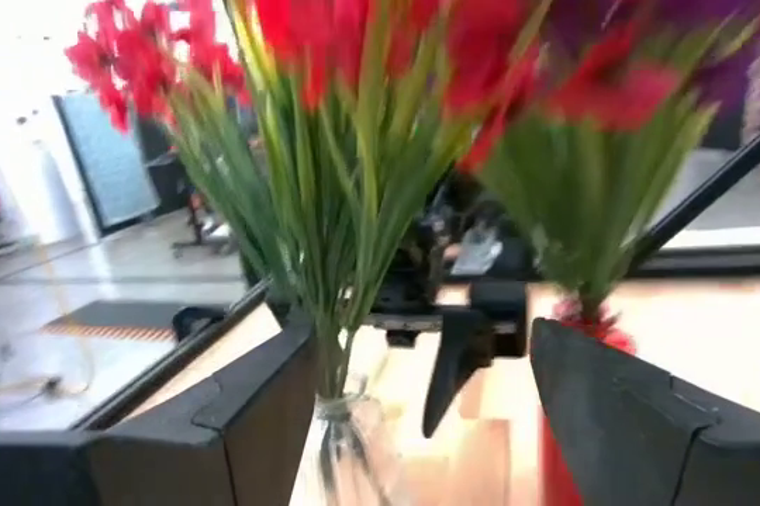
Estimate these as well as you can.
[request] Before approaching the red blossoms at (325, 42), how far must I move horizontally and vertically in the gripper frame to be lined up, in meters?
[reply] It's 0.027 meters to the left and 0.068 meters up in the gripper's frame.
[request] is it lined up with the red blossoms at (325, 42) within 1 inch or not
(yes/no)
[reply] no
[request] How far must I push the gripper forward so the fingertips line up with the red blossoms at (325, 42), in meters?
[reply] 0.043 meters or so.
